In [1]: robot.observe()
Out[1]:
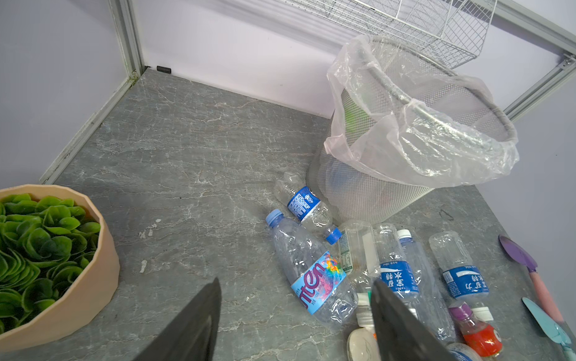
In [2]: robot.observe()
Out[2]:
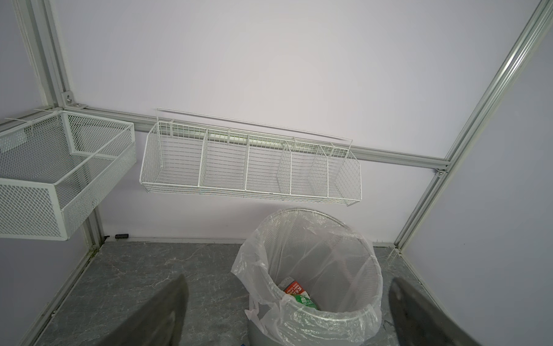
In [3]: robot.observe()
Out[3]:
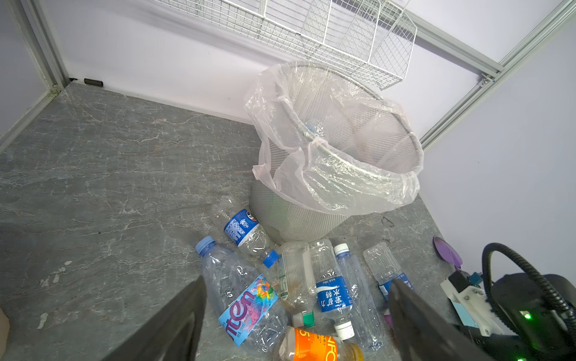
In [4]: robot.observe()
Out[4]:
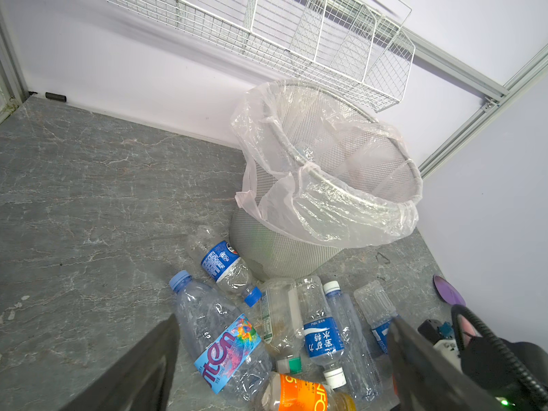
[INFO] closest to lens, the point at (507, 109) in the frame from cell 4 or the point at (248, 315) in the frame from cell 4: point at (248, 315) in the frame from cell 4
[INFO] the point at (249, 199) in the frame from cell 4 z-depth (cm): 32.8
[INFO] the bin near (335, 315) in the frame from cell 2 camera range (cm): 31.4
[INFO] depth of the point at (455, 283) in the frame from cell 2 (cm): 71.5
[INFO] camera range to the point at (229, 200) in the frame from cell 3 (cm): 40.3
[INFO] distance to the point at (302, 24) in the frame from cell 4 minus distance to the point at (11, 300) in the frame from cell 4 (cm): 18.4
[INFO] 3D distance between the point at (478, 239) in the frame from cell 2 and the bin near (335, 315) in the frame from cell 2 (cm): 68.4
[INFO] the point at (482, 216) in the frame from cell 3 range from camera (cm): 65.5
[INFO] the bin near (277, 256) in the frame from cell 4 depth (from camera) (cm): 38.5
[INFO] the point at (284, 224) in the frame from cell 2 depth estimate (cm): 52.1
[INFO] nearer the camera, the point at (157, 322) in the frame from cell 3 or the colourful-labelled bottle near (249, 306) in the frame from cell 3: point at (157, 322) in the frame from cell 3
